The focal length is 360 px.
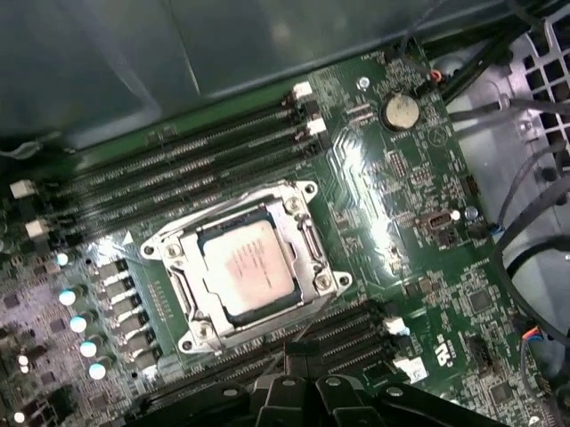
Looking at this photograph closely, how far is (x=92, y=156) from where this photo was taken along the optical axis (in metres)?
0.187

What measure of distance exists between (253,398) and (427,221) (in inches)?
5.46

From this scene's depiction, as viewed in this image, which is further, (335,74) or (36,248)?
(335,74)

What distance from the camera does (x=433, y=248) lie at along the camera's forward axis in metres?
0.209

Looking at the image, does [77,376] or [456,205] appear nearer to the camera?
[77,376]

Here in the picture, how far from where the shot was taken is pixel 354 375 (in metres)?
0.196

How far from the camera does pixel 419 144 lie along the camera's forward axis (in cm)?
20.9

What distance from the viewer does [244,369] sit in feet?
0.635

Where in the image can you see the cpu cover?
[307,233]

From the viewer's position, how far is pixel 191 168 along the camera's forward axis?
192 millimetres

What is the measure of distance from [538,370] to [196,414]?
225mm

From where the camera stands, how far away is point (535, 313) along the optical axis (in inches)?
8.08

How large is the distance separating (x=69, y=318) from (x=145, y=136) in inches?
4.13

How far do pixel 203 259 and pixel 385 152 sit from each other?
0.393 ft

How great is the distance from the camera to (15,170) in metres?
0.181

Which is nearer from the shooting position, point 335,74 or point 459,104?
point 335,74

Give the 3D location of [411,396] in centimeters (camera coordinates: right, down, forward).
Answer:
(3.7, 5.1, 10.0)

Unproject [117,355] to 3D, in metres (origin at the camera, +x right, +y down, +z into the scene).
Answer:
(-0.089, 0.074, 0.188)
